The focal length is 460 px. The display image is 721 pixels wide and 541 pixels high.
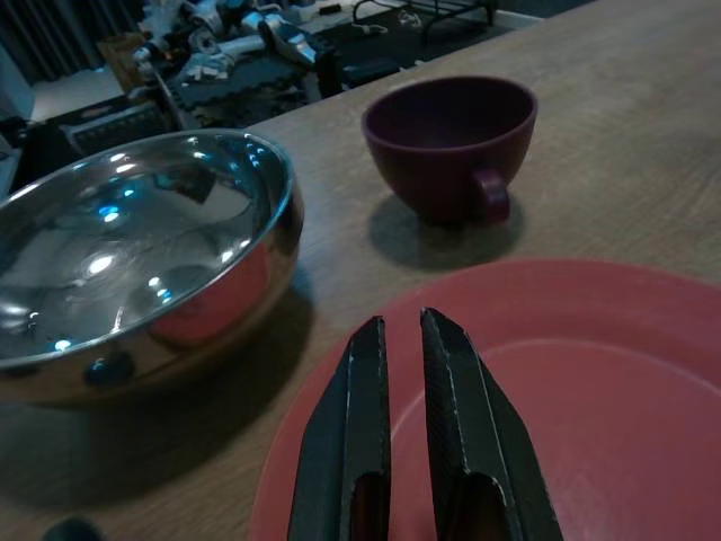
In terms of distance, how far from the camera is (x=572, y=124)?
0.345 metres

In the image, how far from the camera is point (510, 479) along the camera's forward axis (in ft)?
0.207

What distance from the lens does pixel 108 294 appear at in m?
0.239

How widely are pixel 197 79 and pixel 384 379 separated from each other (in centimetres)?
162.9

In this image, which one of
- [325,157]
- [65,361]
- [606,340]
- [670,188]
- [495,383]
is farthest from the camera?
[325,157]

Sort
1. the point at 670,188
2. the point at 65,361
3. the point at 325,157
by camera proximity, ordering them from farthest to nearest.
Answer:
1. the point at 325,157
2. the point at 670,188
3. the point at 65,361

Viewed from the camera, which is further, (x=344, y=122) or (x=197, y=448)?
(x=344, y=122)

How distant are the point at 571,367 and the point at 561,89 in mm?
294

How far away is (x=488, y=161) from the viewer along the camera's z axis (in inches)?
9.09

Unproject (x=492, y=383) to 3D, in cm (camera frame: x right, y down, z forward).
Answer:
(2.2, 2.0, 7.8)

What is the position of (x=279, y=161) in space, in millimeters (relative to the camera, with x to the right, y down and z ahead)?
(-42, -52, 227)

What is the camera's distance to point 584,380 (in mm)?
185

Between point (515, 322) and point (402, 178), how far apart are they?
0.098 metres

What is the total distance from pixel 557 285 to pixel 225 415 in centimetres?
15.7

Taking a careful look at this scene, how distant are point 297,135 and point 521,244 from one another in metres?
0.241

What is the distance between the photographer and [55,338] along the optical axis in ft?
0.725

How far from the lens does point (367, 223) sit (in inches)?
11.66

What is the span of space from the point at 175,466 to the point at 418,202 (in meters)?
0.176

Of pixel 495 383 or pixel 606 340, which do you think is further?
pixel 606 340

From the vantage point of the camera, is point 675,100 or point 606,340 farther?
point 675,100

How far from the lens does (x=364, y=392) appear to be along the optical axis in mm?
76

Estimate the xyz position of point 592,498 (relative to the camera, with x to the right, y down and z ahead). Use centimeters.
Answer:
(7.4, 7.6, 15.1)

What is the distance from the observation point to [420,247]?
0.885 feet
